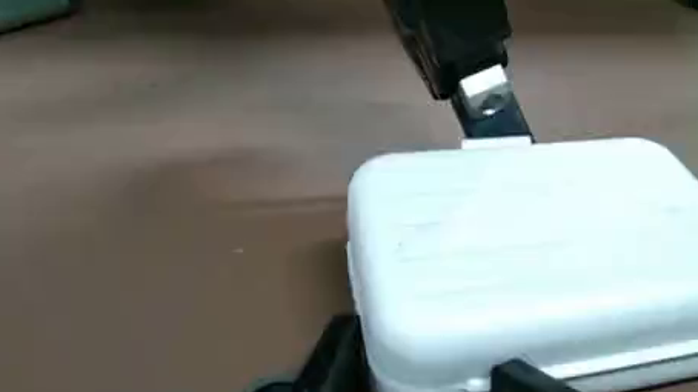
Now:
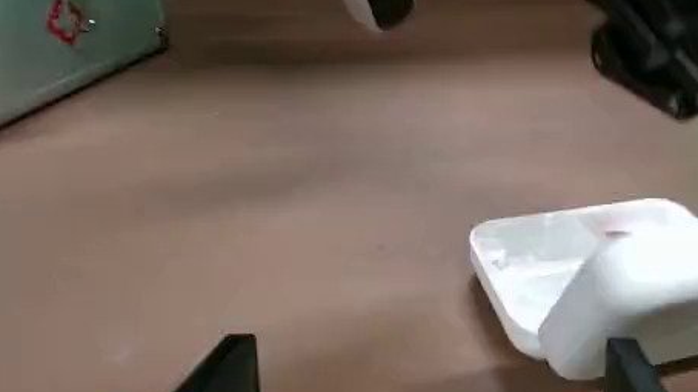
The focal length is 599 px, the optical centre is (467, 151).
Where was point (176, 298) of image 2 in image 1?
out of view
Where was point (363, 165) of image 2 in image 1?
[261, 143]
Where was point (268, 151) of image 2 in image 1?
[148, 123]
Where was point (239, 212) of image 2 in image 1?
[74, 194]
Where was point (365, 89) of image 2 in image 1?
[295, 61]
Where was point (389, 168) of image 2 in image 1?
[292, 148]
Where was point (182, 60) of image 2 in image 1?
[94, 24]
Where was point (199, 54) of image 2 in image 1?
[116, 19]
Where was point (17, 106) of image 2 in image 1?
out of view
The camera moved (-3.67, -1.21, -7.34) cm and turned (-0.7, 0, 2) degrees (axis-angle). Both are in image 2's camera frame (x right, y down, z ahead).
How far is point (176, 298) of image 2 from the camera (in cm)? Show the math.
In image 1: out of view, so can't triangulate
Depth: about 24.8 cm
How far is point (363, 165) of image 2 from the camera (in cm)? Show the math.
In image 1: (261, 143)
Lens distortion: small
Corrected for the turn = (261, 143) rotated by (0.7, 0, -2) degrees = (261, 143)
Shift in x = 261 - 363 = -102 px
Pixels from centre = 261 - 467 = -206 px
Depth = (focal length * move right - pixels from centre * move ahead) / shift = (599 * (-3.67) - (-206) * (-7.34)) / (-102) = (-2198.33 - 1512.04) / (-102) = -3710.37 / (-102) = 36.4 cm
